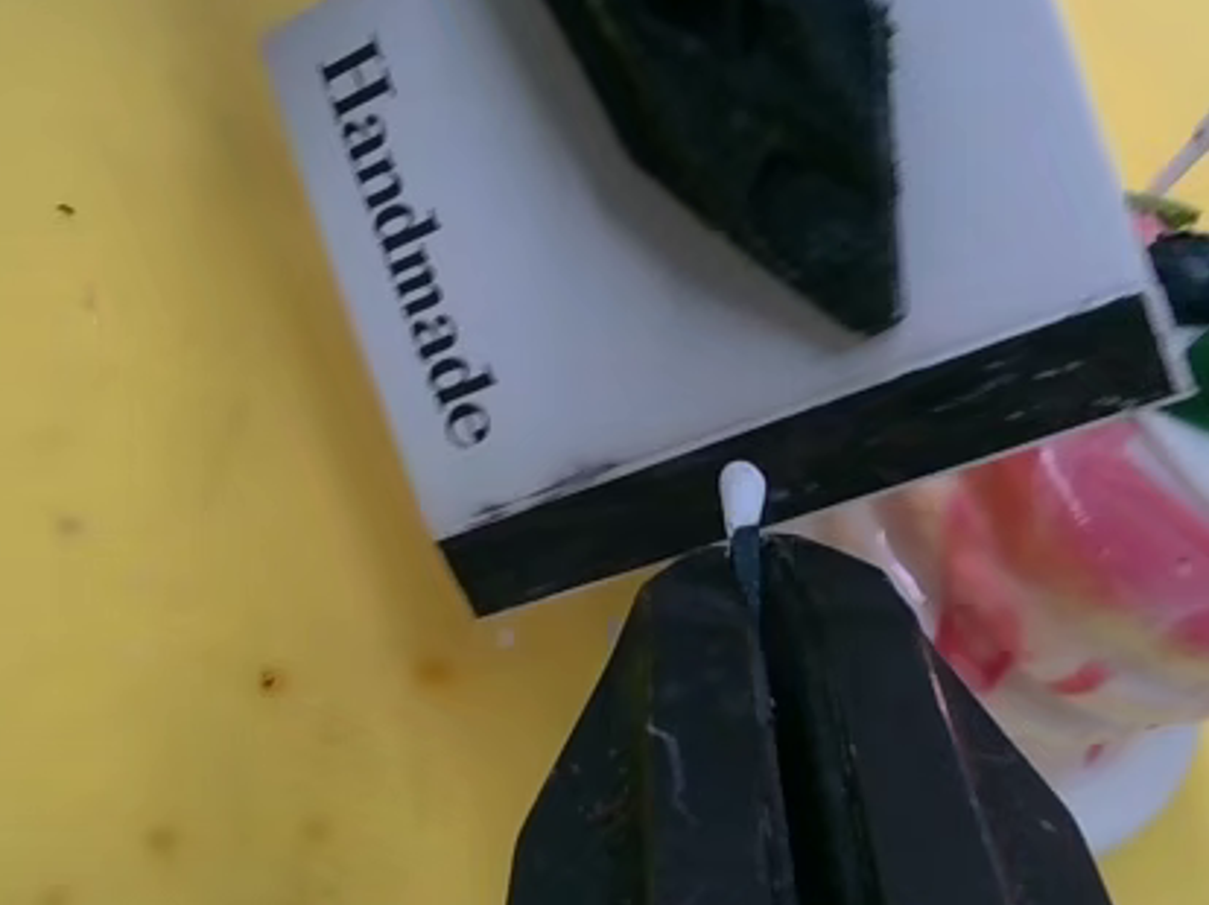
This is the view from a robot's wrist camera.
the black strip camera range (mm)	118
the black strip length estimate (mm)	83
